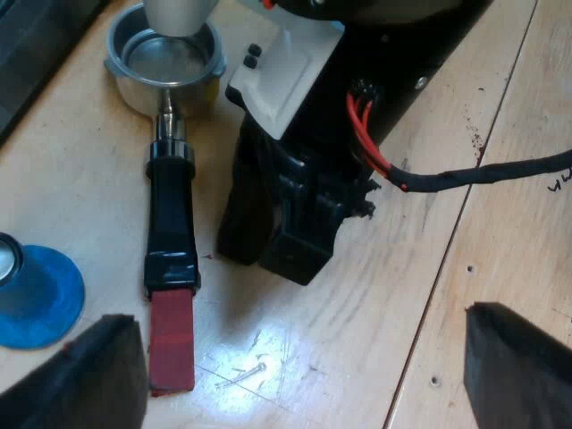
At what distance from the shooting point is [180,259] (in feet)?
0.876

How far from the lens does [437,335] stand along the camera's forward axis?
12.08 inches

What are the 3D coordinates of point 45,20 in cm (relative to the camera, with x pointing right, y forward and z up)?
(-12.4, 27.3, 10.4)

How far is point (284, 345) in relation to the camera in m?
0.289

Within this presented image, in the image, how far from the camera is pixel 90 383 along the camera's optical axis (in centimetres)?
9.1

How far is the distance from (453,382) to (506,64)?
0.738ft

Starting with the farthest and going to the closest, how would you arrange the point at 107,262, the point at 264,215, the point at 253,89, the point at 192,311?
1. the point at 107,262
2. the point at 192,311
3. the point at 264,215
4. the point at 253,89

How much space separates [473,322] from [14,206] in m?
0.251

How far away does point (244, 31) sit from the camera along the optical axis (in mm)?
350

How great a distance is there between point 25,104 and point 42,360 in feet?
0.468

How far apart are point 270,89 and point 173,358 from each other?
0.430 ft

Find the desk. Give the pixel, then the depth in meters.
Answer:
[500, 134], 0.363 meters

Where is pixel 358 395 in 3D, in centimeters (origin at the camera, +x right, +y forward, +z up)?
(3.5, 28.8, -8.9)

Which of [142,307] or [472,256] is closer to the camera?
[142,307]

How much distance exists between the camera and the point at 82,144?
304mm

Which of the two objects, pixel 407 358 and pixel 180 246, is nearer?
pixel 180 246

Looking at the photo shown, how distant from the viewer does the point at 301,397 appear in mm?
282

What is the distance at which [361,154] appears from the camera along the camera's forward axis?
0.690ft

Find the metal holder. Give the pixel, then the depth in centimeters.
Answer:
(165, 67), 31.3 centimeters
